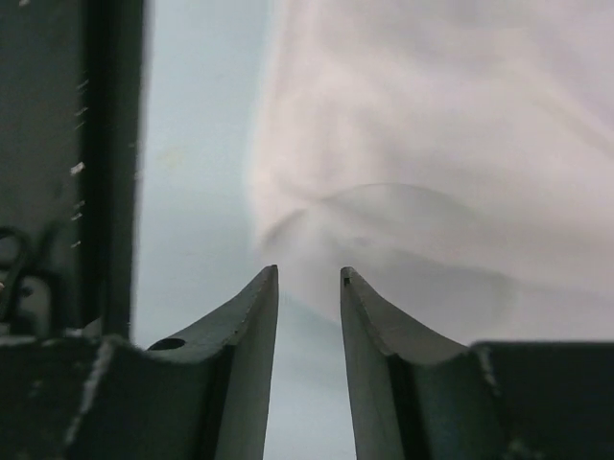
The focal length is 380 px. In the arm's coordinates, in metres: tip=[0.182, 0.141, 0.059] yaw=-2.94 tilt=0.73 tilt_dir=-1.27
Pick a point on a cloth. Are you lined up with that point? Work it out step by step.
Cloth: pixel (434, 152)
Where the gripper would land if it went straight down: (316, 242)
Error right in the image ≈ 0.060 m
Error up in the image ≈ 0.047 m
Image right, in the arm's axes = (cos(yaw), sin(yaw)) = (cos(-2.94), sin(-2.94)) = (-0.980, -0.200)
Image up, in the arm's axes = (-sin(yaw), cos(yaw)) = (0.200, -0.980)
Move = error right × image right + error up × image up = 0.060 × (-0.980, -0.200) + 0.047 × (0.200, -0.980) = (-0.049, -0.058) m
Goal = tip + move = (0.182, 0.141) + (-0.049, -0.058) = (0.133, 0.083) m
Distance to move = √((-0.049)² + (-0.058)²) = 0.076 m
Lined up (within 0.02 m)? 0.076 ≥ 0.02, so no
